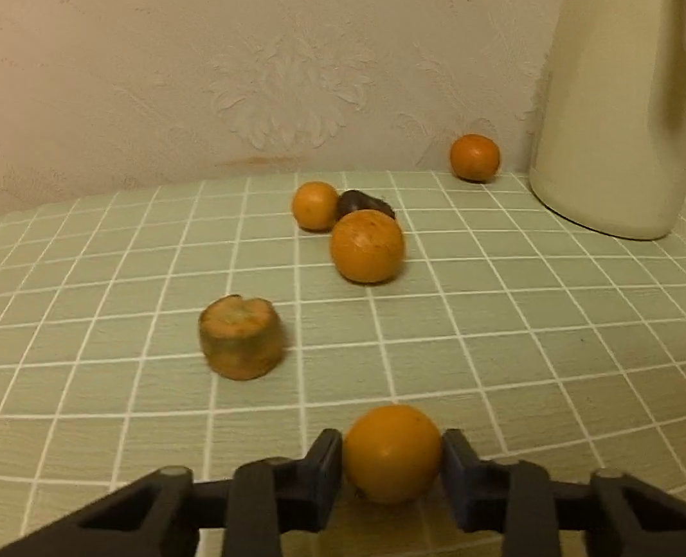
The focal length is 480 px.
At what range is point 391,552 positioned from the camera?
0.439ft

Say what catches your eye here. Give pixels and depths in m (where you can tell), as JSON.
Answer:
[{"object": "dark fruit", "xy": [364, 204]}, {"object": "green checked tablecloth", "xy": [598, 344], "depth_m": 0.217}, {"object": "small orange", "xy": [392, 454], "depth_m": 0.129}]

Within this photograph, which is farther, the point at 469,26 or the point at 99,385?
the point at 469,26

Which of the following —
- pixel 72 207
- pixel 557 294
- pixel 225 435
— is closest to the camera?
pixel 225 435

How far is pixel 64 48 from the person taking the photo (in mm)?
325

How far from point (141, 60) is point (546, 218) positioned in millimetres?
348

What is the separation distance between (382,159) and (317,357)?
9.97 inches

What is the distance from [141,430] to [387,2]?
348mm

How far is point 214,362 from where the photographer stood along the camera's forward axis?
7.70 inches

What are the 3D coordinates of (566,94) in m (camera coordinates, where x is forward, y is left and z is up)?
(0.299, -0.155, 0.137)

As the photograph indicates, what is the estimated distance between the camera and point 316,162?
1.353 ft

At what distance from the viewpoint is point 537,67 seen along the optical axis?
14.86 inches

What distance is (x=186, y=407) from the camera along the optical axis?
0.186m

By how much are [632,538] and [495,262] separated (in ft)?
0.760

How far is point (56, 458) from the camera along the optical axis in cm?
16.0

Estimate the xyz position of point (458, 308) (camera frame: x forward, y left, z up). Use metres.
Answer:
(0.241, -0.059, -0.015)

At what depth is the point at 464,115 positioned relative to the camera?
1.312 feet

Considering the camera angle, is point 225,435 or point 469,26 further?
point 469,26
